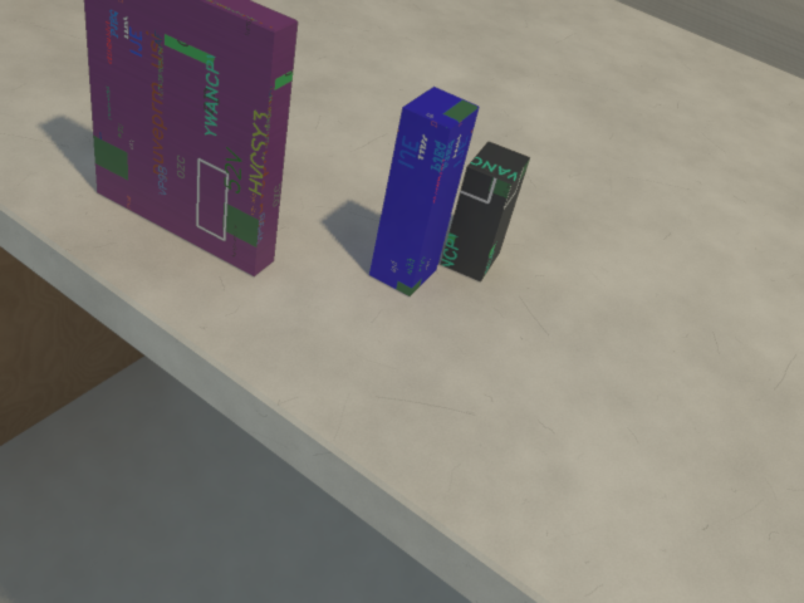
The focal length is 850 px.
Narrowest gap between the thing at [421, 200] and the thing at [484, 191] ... 0.5 cm
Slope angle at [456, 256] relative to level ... 90 deg
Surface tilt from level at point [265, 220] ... 90 deg
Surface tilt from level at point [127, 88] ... 90 deg
